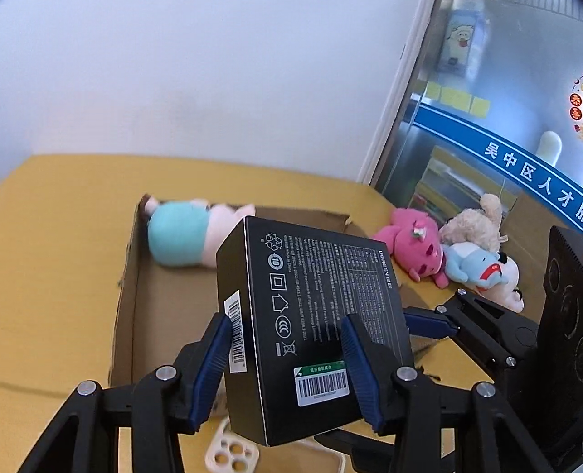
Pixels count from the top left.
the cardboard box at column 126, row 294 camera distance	274 millimetres
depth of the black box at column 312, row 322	123 millimetres
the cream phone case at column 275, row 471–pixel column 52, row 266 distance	437 millimetres
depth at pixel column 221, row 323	110 millimetres
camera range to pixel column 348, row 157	1094 millimetres
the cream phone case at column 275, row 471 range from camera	216 millimetres
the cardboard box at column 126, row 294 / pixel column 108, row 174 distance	524 millimetres
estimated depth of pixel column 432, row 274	619 millimetres
